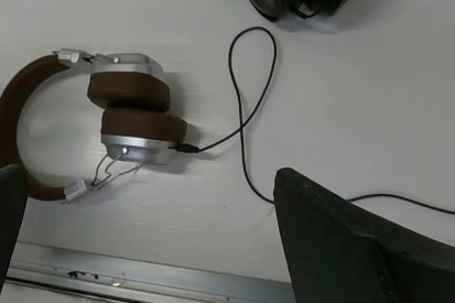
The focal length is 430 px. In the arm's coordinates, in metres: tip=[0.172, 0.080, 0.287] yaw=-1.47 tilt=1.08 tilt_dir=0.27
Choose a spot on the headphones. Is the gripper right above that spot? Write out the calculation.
Headphones: pixel (130, 93)
Where the gripper would land: (247, 191)
Offset right in the picture ≈ -0.090 m
Offset up in the picture ≈ 0.083 m
Picture right, in the arm's axes = (cos(yaw), sin(yaw)) = (cos(-1.47), sin(-1.47)) = (0.101, -0.995)
Picture up, in the arm's axes = (-sin(yaw), cos(yaw)) = (0.995, 0.101)
Move = offset right · picture right + offset up · picture up = -0.090 · (0.101, -0.995) + 0.083 · (0.995, 0.101) = (0.073, 0.098) m
Target = tip + move = (0.172, 0.080) + (0.073, 0.098) = (0.245, 0.178) m
Distance to move = √(0.073² + 0.098²) = 0.122 m
Lined up (within 0.02 m)? 0.122 ≥ 0.02, so no
